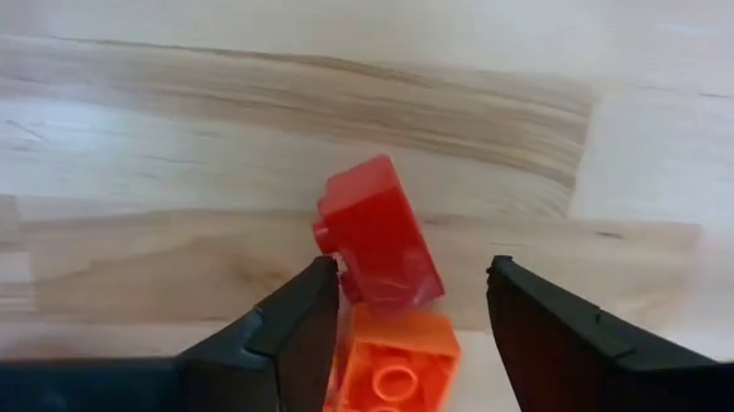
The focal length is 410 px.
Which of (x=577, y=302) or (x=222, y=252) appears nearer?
(x=577, y=302)

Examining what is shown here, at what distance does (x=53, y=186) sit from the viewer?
0.389 ft

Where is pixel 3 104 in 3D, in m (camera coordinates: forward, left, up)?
(0.110, 0.097, 0.027)

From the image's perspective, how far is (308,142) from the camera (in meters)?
0.12

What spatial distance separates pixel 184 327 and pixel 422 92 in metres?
0.11

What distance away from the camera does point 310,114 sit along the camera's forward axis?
4.53 inches

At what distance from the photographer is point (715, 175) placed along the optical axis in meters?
0.13

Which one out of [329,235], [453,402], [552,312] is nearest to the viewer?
[552,312]

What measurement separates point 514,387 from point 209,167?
97 mm

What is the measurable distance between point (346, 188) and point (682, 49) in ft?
0.34

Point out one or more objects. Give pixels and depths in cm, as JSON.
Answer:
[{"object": "orange block", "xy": [396, 365], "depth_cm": 11.7}, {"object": "tilted red block", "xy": [376, 244], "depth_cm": 10.4}]

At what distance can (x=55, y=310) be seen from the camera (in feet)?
0.43

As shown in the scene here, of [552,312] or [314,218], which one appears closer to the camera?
[552,312]

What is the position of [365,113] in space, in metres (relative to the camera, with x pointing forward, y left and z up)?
(0.116, 0.000, 0.026)

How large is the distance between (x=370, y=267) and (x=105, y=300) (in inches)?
3.51

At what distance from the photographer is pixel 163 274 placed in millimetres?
130

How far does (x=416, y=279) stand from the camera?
0.11 metres

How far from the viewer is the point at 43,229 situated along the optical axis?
0.403 ft
